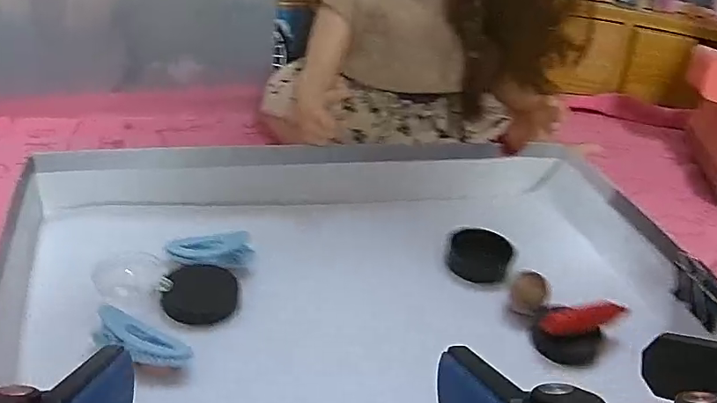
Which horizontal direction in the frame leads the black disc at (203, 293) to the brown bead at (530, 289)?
right
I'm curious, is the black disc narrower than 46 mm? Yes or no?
yes
